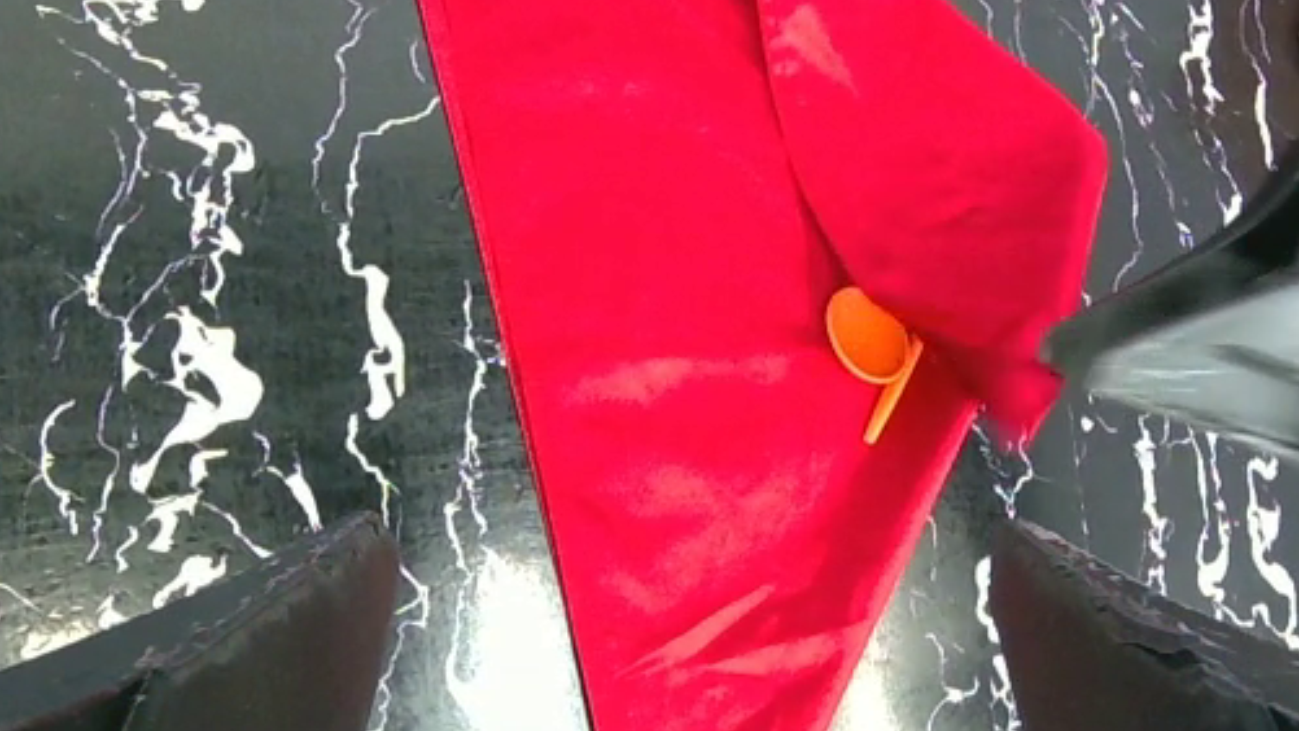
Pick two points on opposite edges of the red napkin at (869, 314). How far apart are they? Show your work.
True size ≈ 22.6 cm
Edge pixels: (516, 398), (1081, 264)
Apparent size = √((1081 - 516)² + (398 - 264)²) = 581 px
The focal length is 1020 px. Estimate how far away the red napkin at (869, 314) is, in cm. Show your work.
Distance from the camera = focal length · true size / apparent size = 1020 · 22.6 / 581 = 39.7 cm
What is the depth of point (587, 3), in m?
0.39
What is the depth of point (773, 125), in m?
0.42
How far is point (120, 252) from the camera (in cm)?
31.7
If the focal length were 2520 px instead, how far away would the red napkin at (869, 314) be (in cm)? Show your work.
Distance from the camera = focal length · true size / apparent size = 2520 · 22.6 / 581 = 98.0 cm
